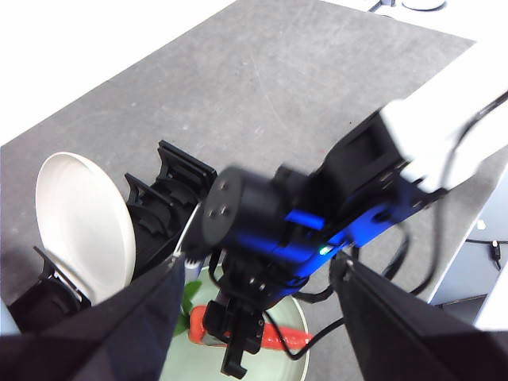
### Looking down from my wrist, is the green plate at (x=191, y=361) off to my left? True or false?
true

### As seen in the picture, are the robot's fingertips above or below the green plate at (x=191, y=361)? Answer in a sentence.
The robot's fingertips appear above the green plate at (x=191, y=361) in the picture.

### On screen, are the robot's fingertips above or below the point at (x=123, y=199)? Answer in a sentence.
In the photo, the robot's fingertips are below the point at (x=123, y=199).

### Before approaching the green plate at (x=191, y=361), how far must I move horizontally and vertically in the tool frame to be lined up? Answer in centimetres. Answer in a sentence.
The in-plane displacement from the gripper axis to the green plate at (x=191, y=361) amounts to 8.1 centimetres to the left and 26.9 centimetres down.

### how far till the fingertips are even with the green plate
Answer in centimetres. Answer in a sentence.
Along the tool axis, the green plate sits beyond the tool tip by 21.7 centimetres.

